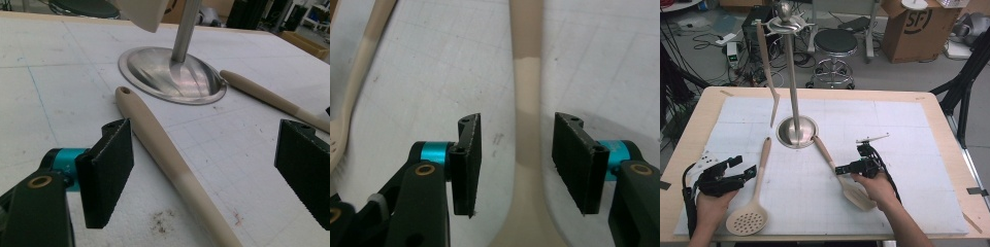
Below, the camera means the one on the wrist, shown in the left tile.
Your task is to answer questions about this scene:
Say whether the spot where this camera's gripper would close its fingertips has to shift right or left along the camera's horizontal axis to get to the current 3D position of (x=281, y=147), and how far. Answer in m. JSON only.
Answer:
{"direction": "right", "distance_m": 0.033}

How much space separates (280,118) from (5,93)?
29.7 centimetres

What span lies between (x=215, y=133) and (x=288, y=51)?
1.521ft

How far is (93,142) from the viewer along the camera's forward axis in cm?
18.4

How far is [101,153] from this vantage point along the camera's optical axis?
73 mm

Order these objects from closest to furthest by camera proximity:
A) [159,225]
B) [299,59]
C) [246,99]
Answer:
1. [159,225]
2. [246,99]
3. [299,59]

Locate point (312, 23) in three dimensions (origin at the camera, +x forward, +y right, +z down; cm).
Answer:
(382.3, 268.7, -183.1)

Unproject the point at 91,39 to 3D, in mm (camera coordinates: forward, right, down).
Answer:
(325, -104, -119)

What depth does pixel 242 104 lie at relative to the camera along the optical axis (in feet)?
0.938

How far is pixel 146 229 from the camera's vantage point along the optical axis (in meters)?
0.140

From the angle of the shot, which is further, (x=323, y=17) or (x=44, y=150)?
(x=323, y=17)

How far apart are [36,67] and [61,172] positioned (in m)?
0.211

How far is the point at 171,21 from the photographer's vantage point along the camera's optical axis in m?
1.759

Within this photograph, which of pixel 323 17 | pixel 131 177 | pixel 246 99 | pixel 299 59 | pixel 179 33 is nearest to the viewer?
pixel 131 177

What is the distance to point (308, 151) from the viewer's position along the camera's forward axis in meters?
0.077

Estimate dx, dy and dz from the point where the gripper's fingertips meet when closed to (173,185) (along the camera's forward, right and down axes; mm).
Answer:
(56, -12, 40)

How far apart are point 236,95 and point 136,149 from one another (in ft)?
0.578

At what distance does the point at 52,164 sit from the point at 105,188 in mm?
19

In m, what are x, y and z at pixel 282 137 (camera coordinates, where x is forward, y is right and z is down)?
(0.095, 0.052, 0.006)

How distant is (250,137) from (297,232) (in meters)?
0.101

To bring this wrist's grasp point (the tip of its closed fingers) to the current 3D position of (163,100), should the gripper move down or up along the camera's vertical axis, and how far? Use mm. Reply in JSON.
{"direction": "up", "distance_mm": 33}

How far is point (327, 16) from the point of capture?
146.44 inches

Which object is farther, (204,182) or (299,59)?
(299,59)

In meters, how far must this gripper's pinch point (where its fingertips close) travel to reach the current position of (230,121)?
0.147

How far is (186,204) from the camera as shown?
0.520 feet

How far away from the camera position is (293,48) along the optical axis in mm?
586

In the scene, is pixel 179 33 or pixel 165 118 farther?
pixel 179 33
